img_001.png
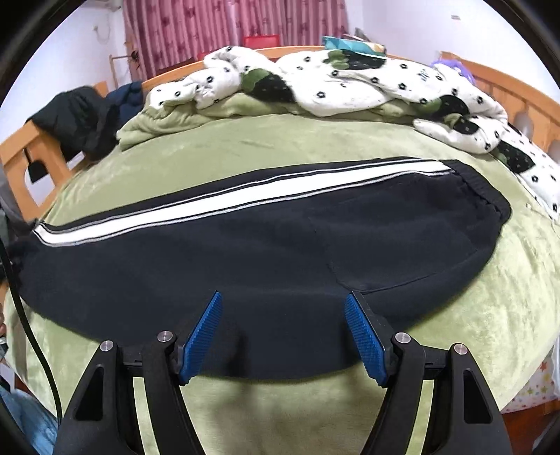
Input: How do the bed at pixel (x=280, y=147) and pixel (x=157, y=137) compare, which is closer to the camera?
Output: the bed at pixel (x=280, y=147)
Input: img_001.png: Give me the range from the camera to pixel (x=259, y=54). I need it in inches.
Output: 22.0 inches
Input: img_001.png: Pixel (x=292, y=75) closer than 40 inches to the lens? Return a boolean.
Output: true
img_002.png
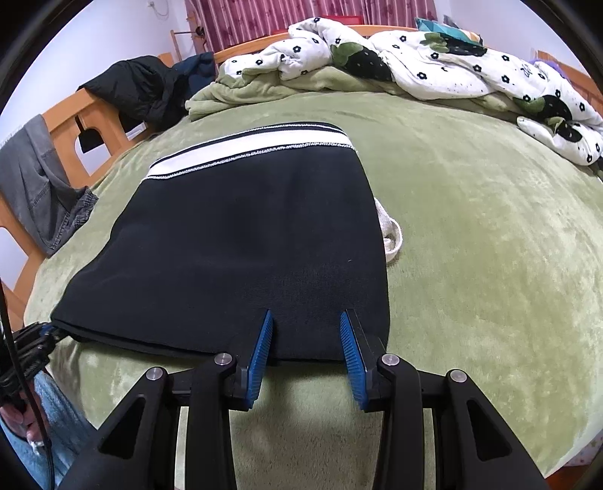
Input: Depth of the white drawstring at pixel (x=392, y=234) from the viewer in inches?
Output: 7.1 inches
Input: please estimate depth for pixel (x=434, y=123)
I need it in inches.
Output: 13.9 inches
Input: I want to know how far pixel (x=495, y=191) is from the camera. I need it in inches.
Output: 8.2 inches
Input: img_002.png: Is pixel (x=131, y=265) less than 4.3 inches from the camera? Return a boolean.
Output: false
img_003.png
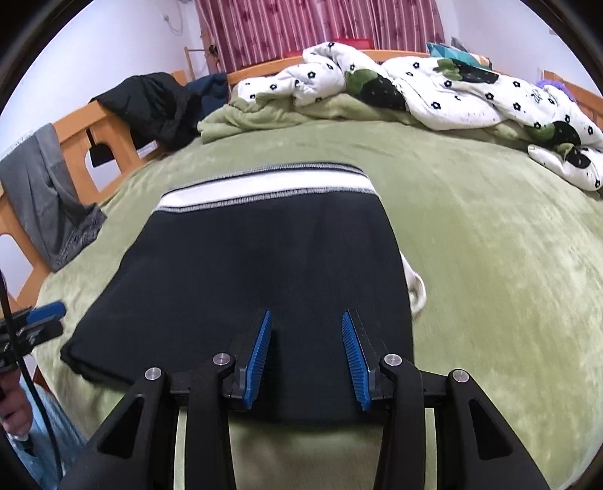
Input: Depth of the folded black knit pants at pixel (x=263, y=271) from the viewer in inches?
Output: 6.8 inches
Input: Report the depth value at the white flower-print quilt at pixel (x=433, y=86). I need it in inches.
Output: 17.8 inches
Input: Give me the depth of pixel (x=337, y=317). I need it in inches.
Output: 5.5 inches
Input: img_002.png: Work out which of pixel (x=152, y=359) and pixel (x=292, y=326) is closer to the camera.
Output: pixel (x=292, y=326)
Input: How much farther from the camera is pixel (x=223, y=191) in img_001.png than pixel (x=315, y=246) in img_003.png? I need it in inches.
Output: 4.6 inches
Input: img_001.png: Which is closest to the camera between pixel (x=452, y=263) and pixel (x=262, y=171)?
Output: pixel (x=452, y=263)
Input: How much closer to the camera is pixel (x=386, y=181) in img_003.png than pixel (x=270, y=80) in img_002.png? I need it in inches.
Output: 10.4 inches
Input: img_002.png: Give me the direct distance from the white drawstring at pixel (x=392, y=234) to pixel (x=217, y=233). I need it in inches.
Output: 5.5 inches
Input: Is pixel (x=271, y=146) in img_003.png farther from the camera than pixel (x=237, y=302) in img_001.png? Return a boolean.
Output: true
